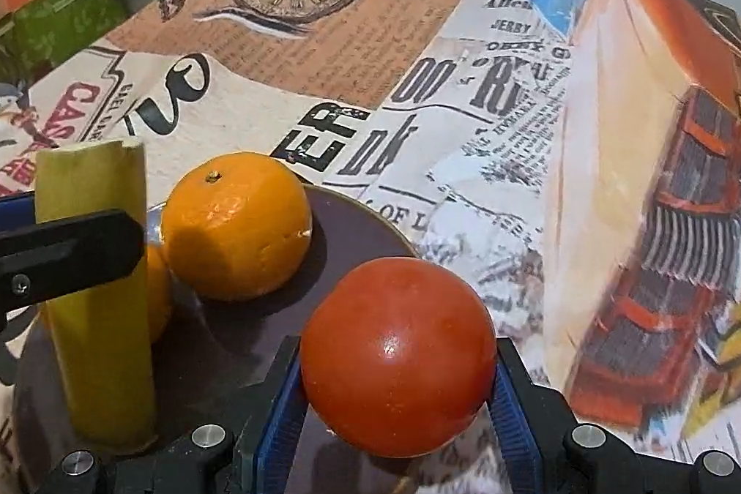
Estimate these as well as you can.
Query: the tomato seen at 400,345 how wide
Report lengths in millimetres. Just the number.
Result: 44
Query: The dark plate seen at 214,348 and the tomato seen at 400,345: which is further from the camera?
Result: dark plate
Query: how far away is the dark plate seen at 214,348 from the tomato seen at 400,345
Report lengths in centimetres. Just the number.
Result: 11.9
